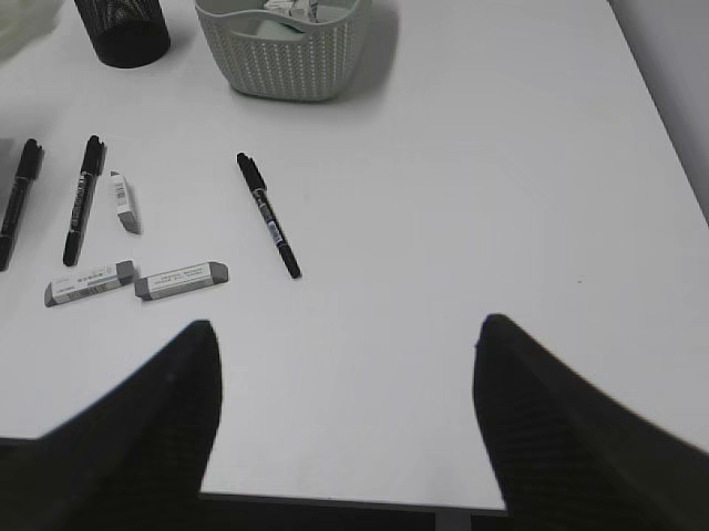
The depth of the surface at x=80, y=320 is 0.386 metres.
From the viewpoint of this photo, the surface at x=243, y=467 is 0.324 metres away.
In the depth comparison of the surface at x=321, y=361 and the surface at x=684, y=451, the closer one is the surface at x=684, y=451.
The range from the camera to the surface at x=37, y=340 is 0.376 metres.
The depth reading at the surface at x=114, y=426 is 0.077 metres.
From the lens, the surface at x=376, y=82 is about 0.548 metres away.
